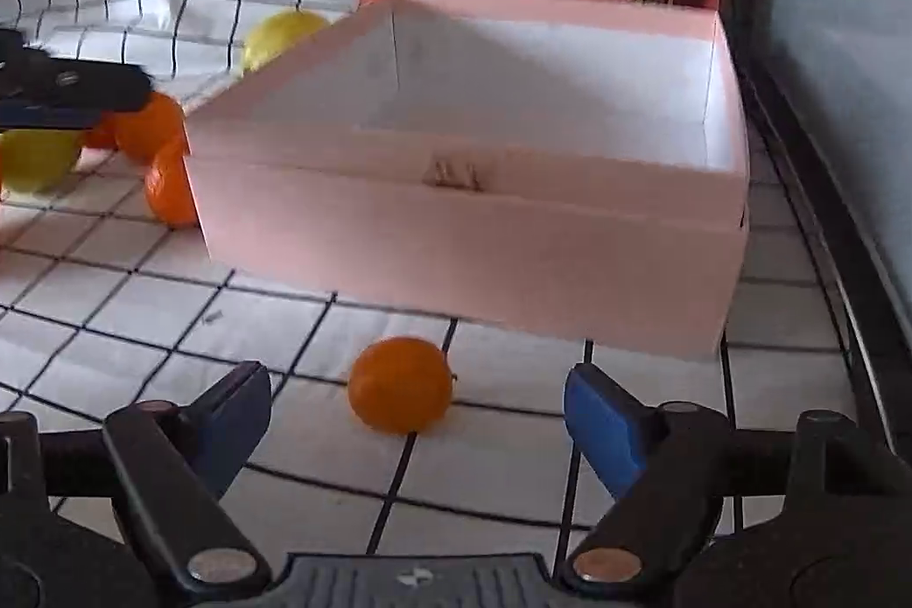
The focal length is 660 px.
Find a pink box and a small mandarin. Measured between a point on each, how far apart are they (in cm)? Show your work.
Pink box: at (470, 234), depth ≈ 20.9 cm
Small mandarin: at (400, 385), depth ≈ 17.6 cm
Gap in the image plane ≈ 4.6 cm
Depth gap = 20.9 - 17.6 = 3.3 cm
Straight-line distance = √(gap in the image plane² + depth gap²) = √(4.6² + 3.3²) = 5.7 cm
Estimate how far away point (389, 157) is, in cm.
20.9
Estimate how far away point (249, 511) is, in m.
0.164
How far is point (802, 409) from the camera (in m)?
0.176
